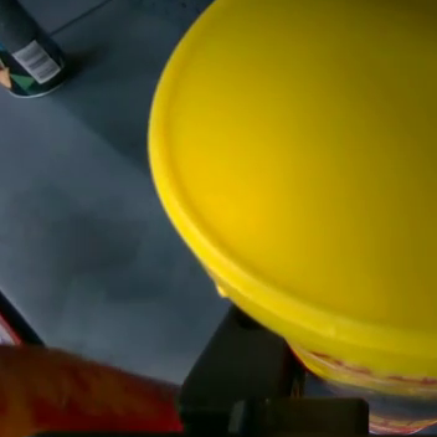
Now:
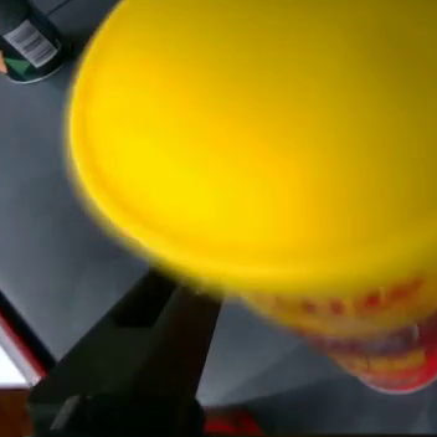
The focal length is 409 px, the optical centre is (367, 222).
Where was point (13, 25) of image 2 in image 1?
[21, 44]
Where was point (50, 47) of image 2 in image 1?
[54, 66]
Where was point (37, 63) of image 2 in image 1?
[41, 80]
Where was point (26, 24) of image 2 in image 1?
[34, 43]
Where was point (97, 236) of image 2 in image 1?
[96, 242]
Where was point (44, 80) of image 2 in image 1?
[45, 95]
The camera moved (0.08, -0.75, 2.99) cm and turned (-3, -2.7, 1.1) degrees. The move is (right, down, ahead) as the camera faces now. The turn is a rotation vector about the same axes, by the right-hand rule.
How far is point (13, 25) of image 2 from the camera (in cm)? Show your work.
Same point in image 1: (21, 44)
Lens distortion: small
Corrected for the turn = (21, 44) rotated by (3, 2.7, -1.1) degrees = (42, 32)
Parallax in x = 42 - 13 = 29 px
Pixels from centre = 42 - 367 = -325 px
Depth = (focal length * move right - pixels from centre * move ahead) / parallax = (409 * 0.08 - (-325) * 2.99) / 29 = (32.72 - (-971.75)) / 29 = 1004.47 / 29 = 34.6 cm
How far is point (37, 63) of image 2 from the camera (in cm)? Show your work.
Same point in image 1: (41, 80)
Lens distortion: small
Corrected for the turn = (41, 80) rotated by (3, 2.7, -1.1) degrees = (63, 67)
Parallax in x = 63 - 37 = 26 px
Pixels from centre = 63 - 367 = -304 px
Depth = (focal length * move right - pixels from centre * move ahead) / parallax = (409 * 0.08 - (-304) * 2.99) / 26 = (32.72 - (-908.96)) / 26 = 941.68 / 26 = 36.2 cm
